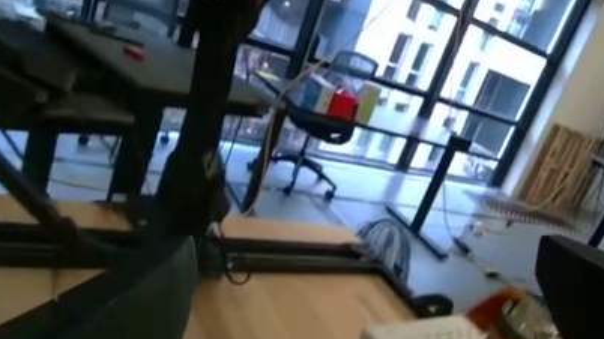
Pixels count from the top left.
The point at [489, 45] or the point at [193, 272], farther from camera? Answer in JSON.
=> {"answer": "point at [489, 45]"}
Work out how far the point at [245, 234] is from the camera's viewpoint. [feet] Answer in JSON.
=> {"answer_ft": 2.8}
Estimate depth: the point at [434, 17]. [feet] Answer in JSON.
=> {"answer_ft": 14.6}
